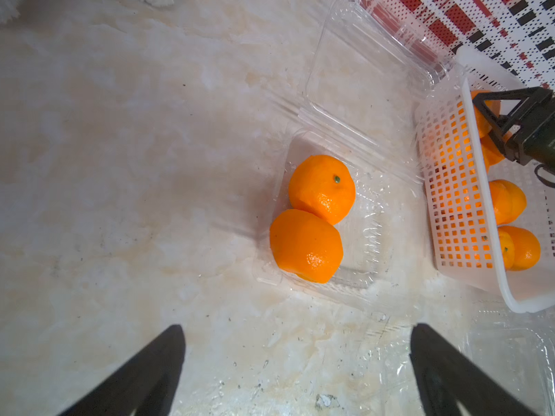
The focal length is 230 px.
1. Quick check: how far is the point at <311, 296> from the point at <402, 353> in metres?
0.161
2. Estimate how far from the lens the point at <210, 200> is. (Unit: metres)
0.239
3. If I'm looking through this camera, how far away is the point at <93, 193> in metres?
0.204
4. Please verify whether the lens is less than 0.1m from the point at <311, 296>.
No
